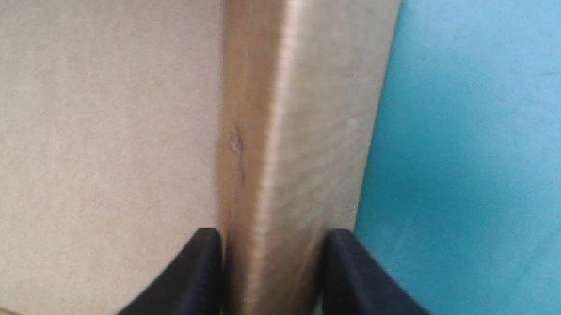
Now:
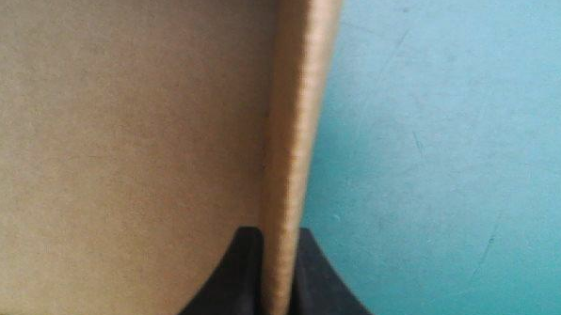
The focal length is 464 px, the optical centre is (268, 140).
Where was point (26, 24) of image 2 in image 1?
out of view
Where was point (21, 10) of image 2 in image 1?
out of view
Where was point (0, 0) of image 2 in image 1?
out of view
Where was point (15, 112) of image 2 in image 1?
out of view
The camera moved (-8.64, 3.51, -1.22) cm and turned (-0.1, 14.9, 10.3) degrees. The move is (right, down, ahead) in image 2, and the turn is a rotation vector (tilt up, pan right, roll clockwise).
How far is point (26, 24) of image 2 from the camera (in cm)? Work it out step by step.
Same point in image 1: out of view, so can't triangulate
Depth: about 15.3 cm
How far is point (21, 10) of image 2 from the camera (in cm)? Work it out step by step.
Same point in image 1: out of view, so can't triangulate
Depth: about 15.1 cm
